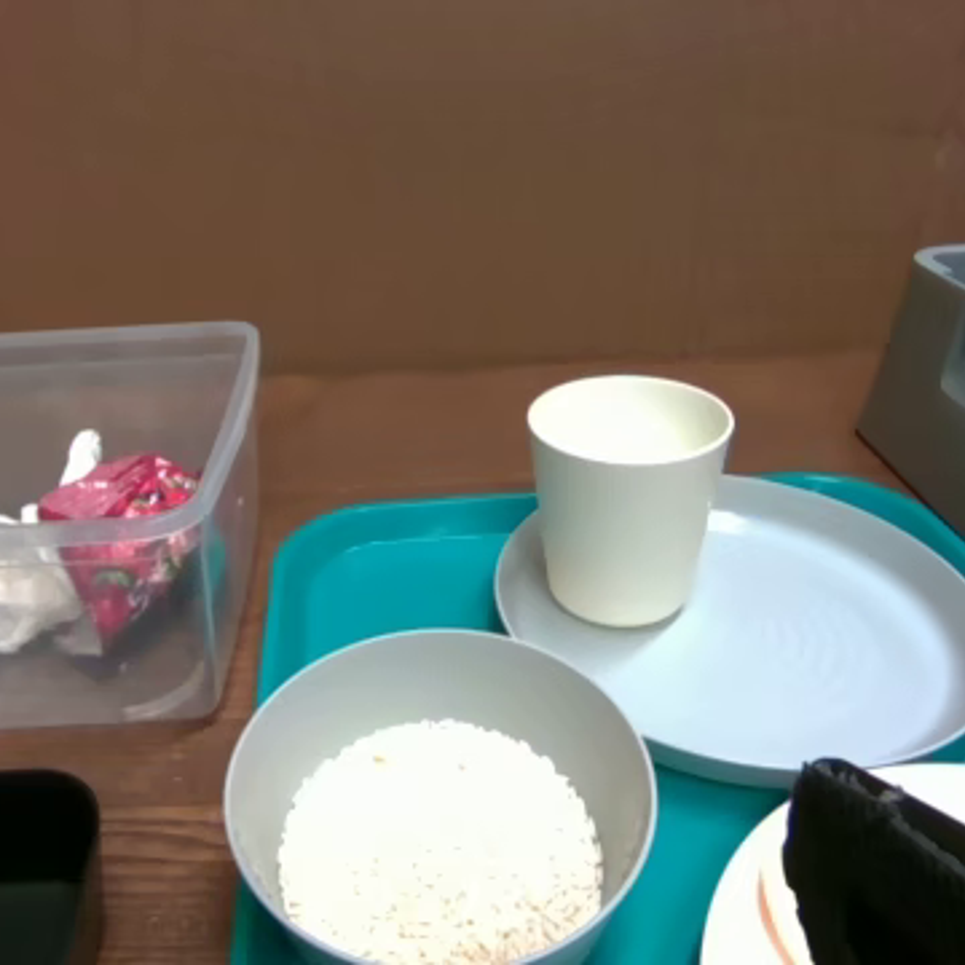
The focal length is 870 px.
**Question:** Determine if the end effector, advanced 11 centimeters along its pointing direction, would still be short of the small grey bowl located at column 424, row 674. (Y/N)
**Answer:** Y

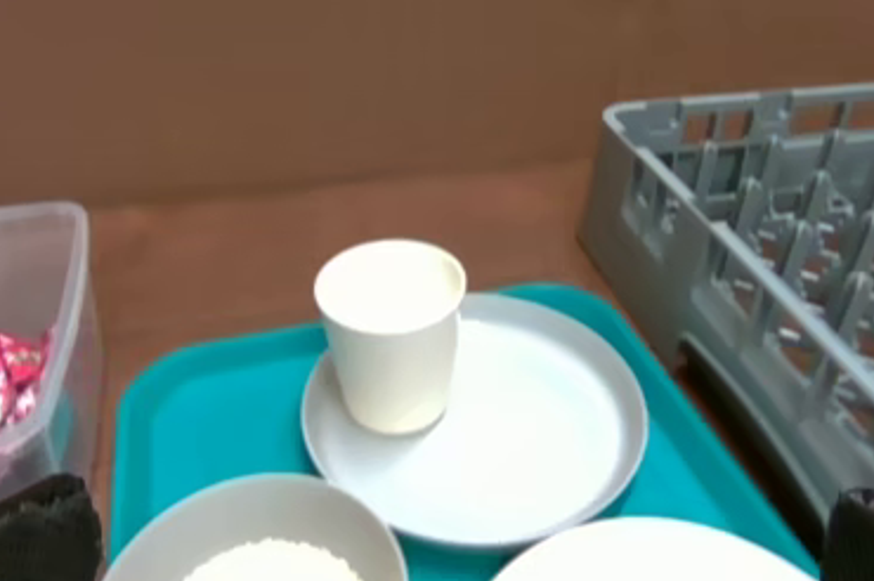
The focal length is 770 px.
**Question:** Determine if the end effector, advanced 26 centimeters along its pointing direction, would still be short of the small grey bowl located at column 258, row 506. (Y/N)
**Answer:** N

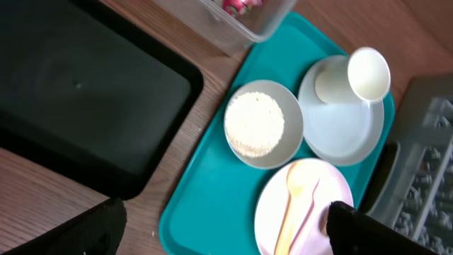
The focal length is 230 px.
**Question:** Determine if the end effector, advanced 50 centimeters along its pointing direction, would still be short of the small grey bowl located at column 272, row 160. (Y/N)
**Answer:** N

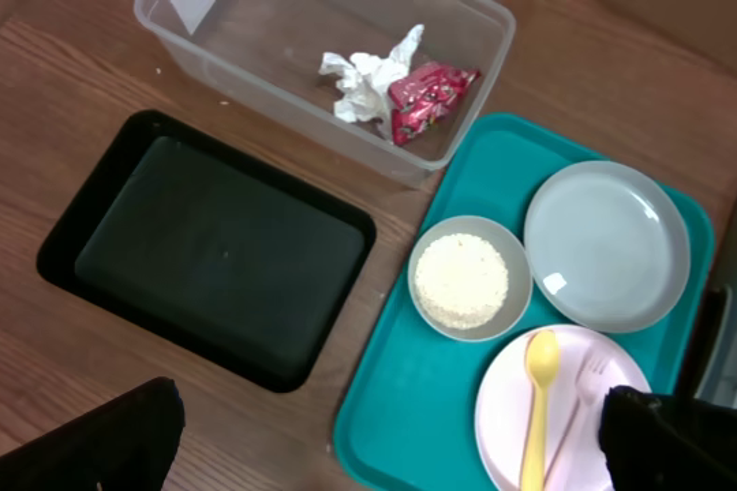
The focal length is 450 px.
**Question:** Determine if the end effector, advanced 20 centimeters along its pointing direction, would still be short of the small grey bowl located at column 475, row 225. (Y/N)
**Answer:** Y

